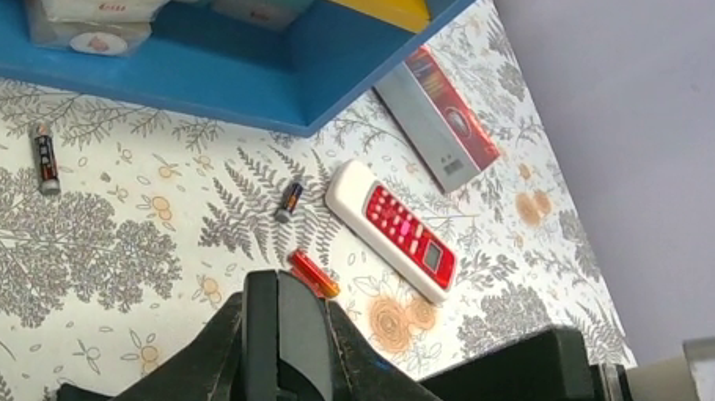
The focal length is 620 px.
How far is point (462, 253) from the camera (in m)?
0.556
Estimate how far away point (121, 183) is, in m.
0.373
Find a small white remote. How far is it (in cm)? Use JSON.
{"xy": [359, 200], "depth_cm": 47.4}
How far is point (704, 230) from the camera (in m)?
0.668
